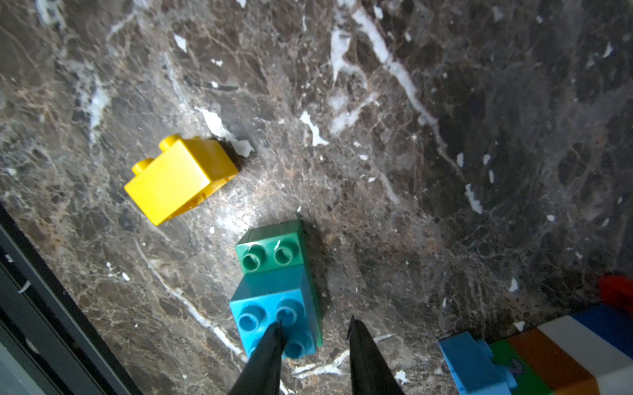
Pick the nearer of the surface at (563,289) and the surface at (388,98). The surface at (388,98).
Who is nearer to the camera, the surface at (439,363) or the surface at (392,107)? The surface at (392,107).
is the surface at (171,173) nearer to camera compared to the surface at (159,88)
Answer yes or no. Yes.
Estimate the camera's range to the surface at (259,171). Answer in centimetres. Round it. Around 12 cm.
